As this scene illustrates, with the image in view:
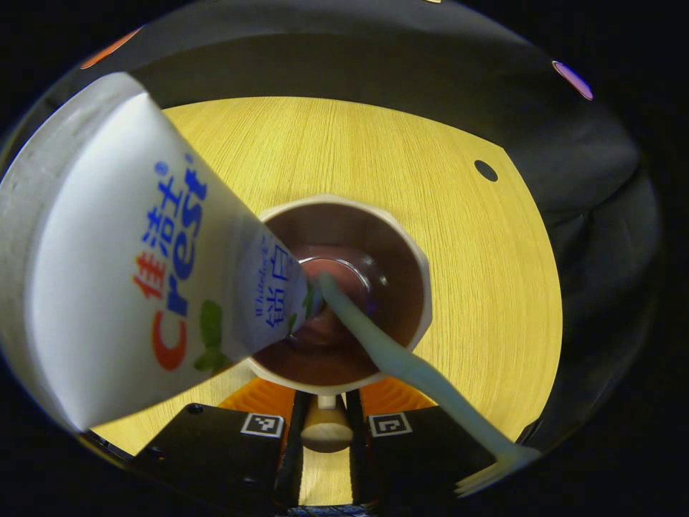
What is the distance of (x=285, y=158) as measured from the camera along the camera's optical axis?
0.246 meters

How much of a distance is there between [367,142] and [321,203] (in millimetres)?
242

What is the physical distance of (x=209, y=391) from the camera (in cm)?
15.5

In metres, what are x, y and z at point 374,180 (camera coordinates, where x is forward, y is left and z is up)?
(0.259, -0.037, 0.106)

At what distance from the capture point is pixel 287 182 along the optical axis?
24.0cm

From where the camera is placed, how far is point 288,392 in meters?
0.077

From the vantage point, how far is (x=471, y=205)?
0.281 meters

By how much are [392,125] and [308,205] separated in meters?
0.299

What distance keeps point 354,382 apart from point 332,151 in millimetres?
276

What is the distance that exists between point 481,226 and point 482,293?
10.4 centimetres

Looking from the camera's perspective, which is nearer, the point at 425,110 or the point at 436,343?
the point at 436,343

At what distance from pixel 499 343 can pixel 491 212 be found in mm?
215

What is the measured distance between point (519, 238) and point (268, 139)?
410 millimetres

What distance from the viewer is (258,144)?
0.245 meters

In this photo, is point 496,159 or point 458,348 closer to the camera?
point 458,348

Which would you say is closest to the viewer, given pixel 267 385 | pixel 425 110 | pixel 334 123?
pixel 267 385

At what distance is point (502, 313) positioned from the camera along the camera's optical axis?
0.263 meters

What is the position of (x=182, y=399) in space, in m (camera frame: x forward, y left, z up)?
(0.141, 0.158, -0.159)

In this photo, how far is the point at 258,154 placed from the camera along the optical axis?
242 millimetres

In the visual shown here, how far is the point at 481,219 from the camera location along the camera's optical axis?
11.06 inches

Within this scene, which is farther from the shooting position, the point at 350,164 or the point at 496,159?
the point at 496,159

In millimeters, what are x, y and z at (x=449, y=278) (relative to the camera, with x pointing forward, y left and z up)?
(254, -126, -26)

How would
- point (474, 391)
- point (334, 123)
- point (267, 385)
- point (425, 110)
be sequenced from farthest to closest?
point (425, 110)
point (334, 123)
point (474, 391)
point (267, 385)
